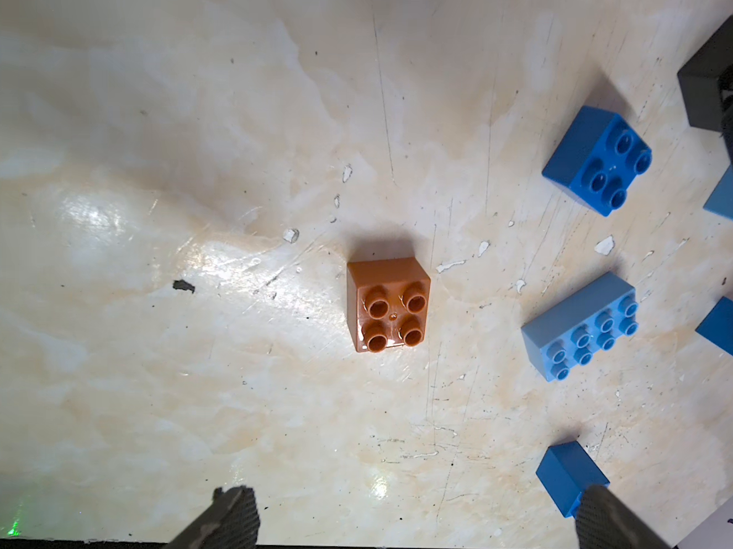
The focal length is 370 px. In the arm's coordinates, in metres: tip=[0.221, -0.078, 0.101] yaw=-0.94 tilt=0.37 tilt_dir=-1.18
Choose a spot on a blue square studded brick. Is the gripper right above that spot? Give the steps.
Blue square studded brick: pixel (601, 155)
Going straight down, the gripper lands at: (343, 321)
Error right in the image ≈ 0.110 m
Error up in the image ≈ 0.059 m
Image right, in the arm's axes = (cos(yaw), sin(yaw)) = (cos(-0.94), sin(-0.94)) = (0.590, -0.808)
Image up, in the arm's axes = (-sin(yaw), cos(yaw)) = (0.808, 0.590)
Move = error right · image right + error up · image up = 0.110 · (0.590, -0.808) + 0.059 · (0.808, 0.590) = (0.113, -0.054) m
New position = tip + move = (0.221, -0.078) + (0.113, -0.054) = (0.334, -0.132) m
Length of the move = √(0.113² + (-0.054)²) = 0.125 m
Lined up (within 0.02 m)? 0.125 ≥ 0.02, so no
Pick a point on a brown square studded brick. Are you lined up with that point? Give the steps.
Brown square studded brick: pixel (388, 300)
Going straight down, the gripper lands at: (343, 321)
Error right in the image ≈ 0.016 m
Error up in the image ≈ 0.017 m
Image right, in the arm's axes = (cos(yaw), sin(yaw)) = (cos(-0.94), sin(-0.94)) = (0.590, -0.808)
Image up, in the arm's axes = (-sin(yaw), cos(yaw)) = (0.808, 0.590)
Move = error right · image right + error up · image up = 0.016 · (0.590, -0.808) + 0.017 · (0.808, 0.590) = (0.023, -0.003) m
New position = tip + move = (0.221, -0.078) + (0.023, -0.003) = (0.244, -0.081) m
Length of the move = √(0.023² + (-0.003)²) = 0.023 m
Lined up (within 0.02 m)? 0.023 ≥ 0.02, so no
